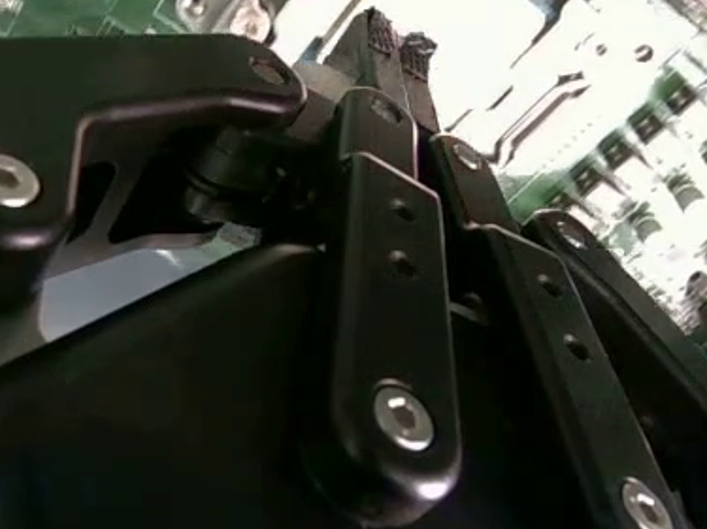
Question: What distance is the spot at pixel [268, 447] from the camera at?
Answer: 0.070m

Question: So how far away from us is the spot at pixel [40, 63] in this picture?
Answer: 0.090m

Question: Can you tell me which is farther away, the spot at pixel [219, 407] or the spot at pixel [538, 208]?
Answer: The spot at pixel [538, 208]

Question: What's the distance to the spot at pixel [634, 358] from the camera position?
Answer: 0.114m

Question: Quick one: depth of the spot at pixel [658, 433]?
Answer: 0.110m

